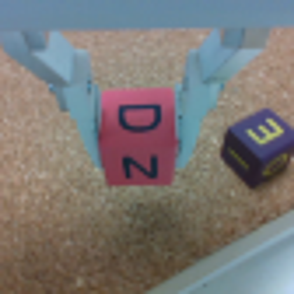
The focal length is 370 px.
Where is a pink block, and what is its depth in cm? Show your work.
Position in the image: (138, 141)
Edge pixels: (99, 136), (173, 136)
Span in the image = 173 - 99 = 74 px
True span ≈ 3.3 cm
Depth = focal length * true span / span in the image = 370 * 3.3 / 74 = 16.5 cm
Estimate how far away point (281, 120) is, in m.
0.250
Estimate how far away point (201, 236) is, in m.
0.238
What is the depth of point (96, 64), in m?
0.337
